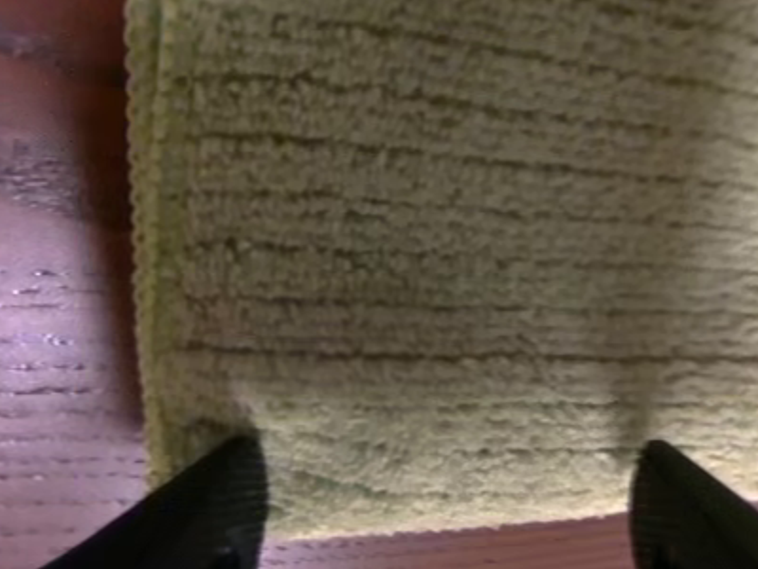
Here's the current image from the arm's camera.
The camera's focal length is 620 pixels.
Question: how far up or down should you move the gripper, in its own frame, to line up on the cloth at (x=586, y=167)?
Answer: up 4.2 cm

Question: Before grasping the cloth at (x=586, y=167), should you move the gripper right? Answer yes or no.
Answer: yes

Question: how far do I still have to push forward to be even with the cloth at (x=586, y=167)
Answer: 1.9 cm

